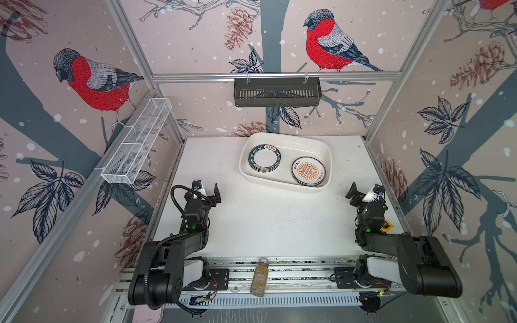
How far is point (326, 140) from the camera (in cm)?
122.4
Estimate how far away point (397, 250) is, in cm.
48.2
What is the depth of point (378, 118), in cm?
113.1
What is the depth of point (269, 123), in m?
1.20
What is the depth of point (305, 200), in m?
0.97
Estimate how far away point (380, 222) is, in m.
0.66
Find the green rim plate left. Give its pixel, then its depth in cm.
(265, 158), 110.6 cm
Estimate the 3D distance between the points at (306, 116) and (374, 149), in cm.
47.8
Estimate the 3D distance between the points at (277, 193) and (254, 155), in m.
0.26
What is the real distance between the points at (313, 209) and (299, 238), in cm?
15.7
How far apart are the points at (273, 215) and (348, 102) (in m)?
0.73
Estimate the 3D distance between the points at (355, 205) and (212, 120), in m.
0.89
